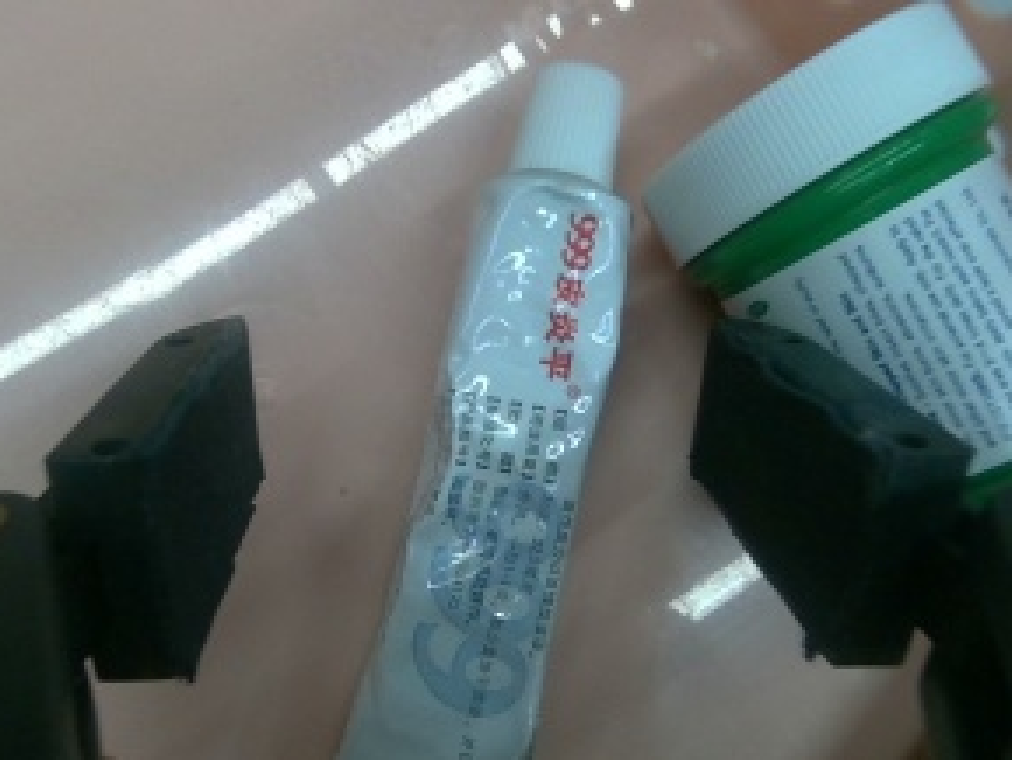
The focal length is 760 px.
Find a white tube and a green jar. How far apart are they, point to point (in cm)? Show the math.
White tube: at (509, 436), depth ≈ 9.8 cm
Green jar: at (919, 246), depth ≈ 8.1 cm
Gap in the image plane ≈ 4.8 cm
Depth gap = 9.8 − 8.1 = 1.7 cm
Distance = √(gap in the image plane² + depth gap²) = √(4.8² + 1.7²) = 5.1 cm
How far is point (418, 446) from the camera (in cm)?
11.4
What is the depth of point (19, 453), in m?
0.111
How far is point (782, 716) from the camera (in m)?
0.114
